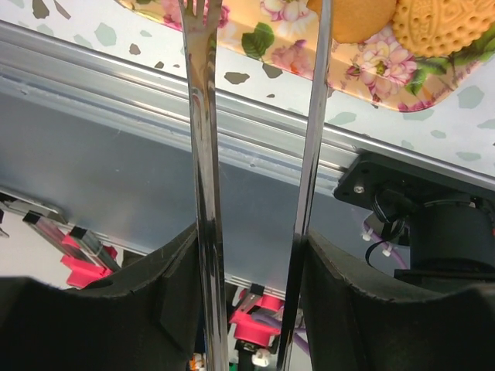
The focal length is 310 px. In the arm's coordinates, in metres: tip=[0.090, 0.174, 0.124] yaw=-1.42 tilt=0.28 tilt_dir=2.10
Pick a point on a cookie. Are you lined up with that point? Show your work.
Cookie: at (430, 27)
Spot straight below the gripper: (250, 226)
Gap right in the image ≈ 0.066 m
Gap up in the image ≈ 0.055 m
Image right, in the arm's axes = (cos(yaw), sin(yaw)) = (cos(-1.42), sin(-1.42)) = (0.150, -0.989)
Image up, in the arm's axes = (-sin(yaw), cos(yaw)) = (0.989, 0.150)
Move = gap right × image right + gap up × image up = 0.066 × (0.150, -0.989) + 0.055 × (0.989, 0.150) = (0.064, -0.057) m
New position = tip + move = (0.090, 0.174) + (0.064, -0.057) = (0.154, 0.117) m
Distance to move = √(0.064² + (-0.057)²) = 0.086 m
Lined up (within 0.02 m)? 0.086 ≥ 0.02, so no
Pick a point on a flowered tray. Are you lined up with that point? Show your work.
Flowered tray: at (274, 31)
Spot straight below the gripper: (250, 226)
Gap right in the image ≈ -0.016 m (measured parallel to the ground, though from here the point appears right of the landing spot)
Gap up in the image ≈ 0.034 m
Image right, in the arm's axes = (cos(yaw), sin(yaw)) = (cos(-1.42), sin(-1.42)) = (0.150, -0.989)
Image up, in the arm's axes = (-sin(yaw), cos(yaw)) = (0.989, 0.150)
Move = gap right × image right + gap up × image up = -0.016 × (0.150, -0.989) + 0.034 × (0.989, 0.150) = (0.031, 0.021) m
New position = tip + move = (0.090, 0.174) + (0.031, 0.021) = (0.121, 0.195) m
Distance to move = √(0.031² + 0.021²) = 0.037 m
Lined up (within 0.02 m)? 0.037 ≥ 0.02, so no
